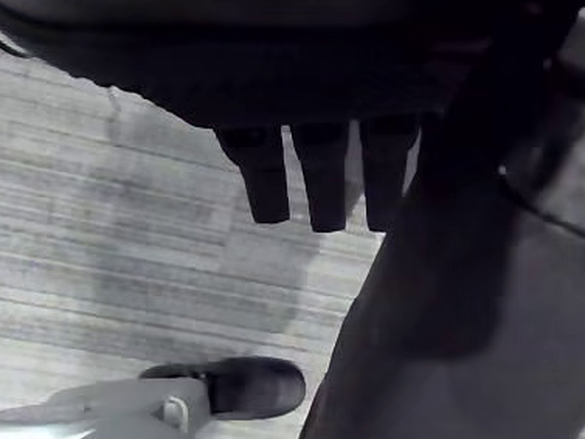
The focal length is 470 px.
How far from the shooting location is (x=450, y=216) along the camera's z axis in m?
0.06

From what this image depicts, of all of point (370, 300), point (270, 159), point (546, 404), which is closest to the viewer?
point (546, 404)

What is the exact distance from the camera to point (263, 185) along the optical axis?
0.507ft

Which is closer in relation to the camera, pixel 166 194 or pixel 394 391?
pixel 394 391

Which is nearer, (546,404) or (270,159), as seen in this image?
(546,404)

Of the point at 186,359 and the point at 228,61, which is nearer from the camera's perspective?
the point at 228,61

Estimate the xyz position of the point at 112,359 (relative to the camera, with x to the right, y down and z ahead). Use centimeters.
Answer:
(-22.7, 18.2, 64.0)

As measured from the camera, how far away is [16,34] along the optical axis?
74 millimetres

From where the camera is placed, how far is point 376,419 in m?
0.07

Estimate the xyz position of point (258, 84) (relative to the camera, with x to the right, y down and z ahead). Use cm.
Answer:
(-0.5, -2.1, 7.7)

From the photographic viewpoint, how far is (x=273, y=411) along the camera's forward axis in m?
0.55

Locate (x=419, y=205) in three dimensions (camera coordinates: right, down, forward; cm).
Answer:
(1.8, -0.2, 6.6)

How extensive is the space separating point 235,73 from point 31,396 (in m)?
0.68

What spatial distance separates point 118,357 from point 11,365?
0.13 meters

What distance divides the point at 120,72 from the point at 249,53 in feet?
0.07

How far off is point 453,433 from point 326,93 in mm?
56

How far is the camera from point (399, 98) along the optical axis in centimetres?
7.6

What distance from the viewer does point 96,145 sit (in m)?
0.70

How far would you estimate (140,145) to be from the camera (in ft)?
2.31

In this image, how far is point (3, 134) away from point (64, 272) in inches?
8.26

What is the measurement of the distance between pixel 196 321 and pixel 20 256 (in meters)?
0.24

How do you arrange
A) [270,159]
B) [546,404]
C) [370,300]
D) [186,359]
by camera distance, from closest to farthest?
[546,404] < [370,300] < [270,159] < [186,359]

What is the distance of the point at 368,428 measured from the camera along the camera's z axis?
77 millimetres
